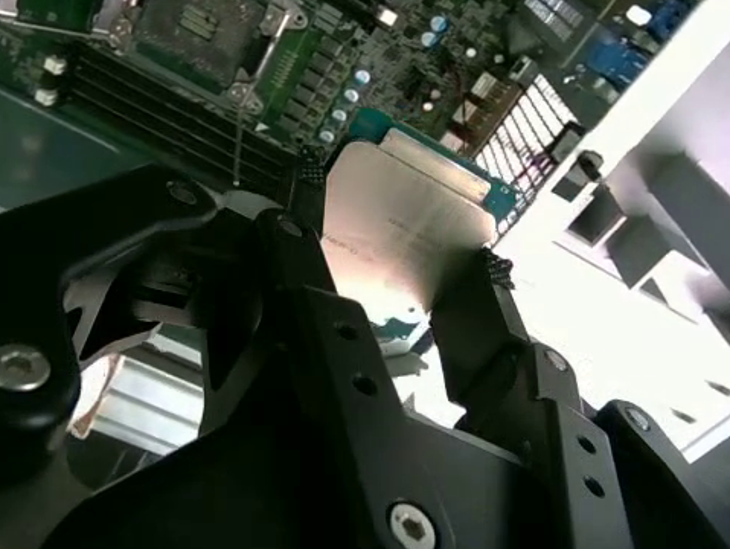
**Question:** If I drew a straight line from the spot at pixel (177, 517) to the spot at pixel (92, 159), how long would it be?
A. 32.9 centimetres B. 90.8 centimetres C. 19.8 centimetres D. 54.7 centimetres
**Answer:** A

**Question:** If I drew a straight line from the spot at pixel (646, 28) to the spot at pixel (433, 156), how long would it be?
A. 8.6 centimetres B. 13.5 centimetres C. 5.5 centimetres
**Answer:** B

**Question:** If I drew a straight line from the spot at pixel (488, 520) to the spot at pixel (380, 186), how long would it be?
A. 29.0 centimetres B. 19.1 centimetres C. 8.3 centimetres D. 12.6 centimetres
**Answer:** C

